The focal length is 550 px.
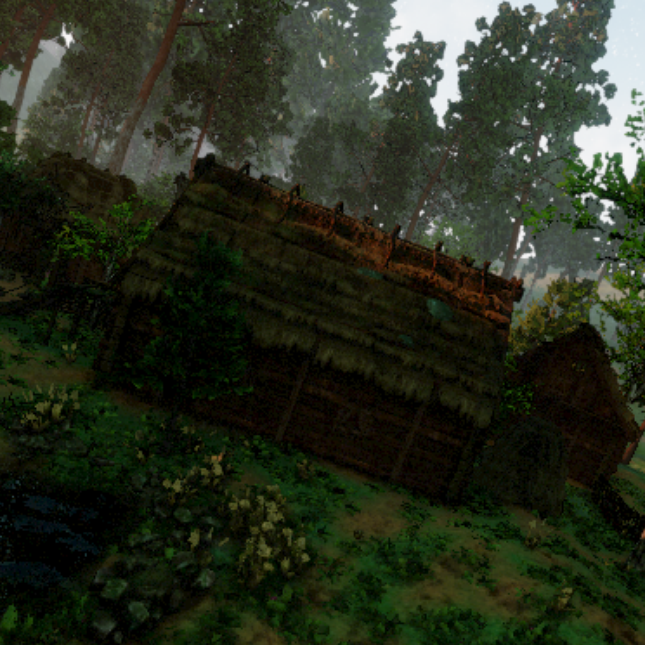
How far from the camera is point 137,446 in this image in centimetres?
1606

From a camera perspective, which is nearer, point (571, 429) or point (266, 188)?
point (266, 188)

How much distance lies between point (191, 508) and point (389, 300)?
937 cm

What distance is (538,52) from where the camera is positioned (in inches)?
3159

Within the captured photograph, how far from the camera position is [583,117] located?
77.3m

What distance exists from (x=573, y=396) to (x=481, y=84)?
54.9 meters

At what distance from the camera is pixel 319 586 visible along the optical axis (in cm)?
1219

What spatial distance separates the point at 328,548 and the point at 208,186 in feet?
43.6

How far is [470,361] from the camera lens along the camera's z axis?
59.8ft

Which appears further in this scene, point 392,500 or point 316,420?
point 316,420

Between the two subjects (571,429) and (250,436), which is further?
(571,429)

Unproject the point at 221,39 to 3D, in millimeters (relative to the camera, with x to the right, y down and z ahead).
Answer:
(-11349, -33104, 72199)

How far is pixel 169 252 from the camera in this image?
18.4 metres

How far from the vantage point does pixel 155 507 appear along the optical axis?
1372 centimetres

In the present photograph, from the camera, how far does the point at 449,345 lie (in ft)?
60.2

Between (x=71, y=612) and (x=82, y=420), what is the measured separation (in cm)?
768

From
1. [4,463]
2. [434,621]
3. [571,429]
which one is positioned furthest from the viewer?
[571,429]

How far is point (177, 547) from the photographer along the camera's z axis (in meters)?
12.3

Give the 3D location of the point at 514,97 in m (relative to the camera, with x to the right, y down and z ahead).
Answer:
(25.05, -28.64, 72.58)

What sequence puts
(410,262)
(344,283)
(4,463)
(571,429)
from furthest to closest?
1. (571,429)
2. (410,262)
3. (344,283)
4. (4,463)

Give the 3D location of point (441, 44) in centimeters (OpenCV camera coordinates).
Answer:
(1587, -3560, 7491)

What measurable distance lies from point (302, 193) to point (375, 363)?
4082 cm

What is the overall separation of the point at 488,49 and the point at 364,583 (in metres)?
75.5
